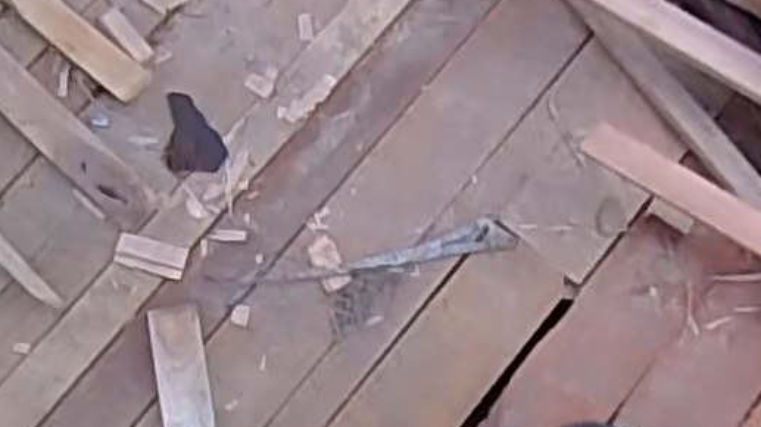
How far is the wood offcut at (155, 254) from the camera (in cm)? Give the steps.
Endpoints: (114, 247), (185, 267)
Real size: about 9.0 cm
Size in the image = sqrt((185 - 114)^2 + (267 - 247)^2) = 74 px
Focal length: about 1040 px
Distance = focal length * real size / size in the image = 1040 * 9.0 / 74 = 126.5 cm
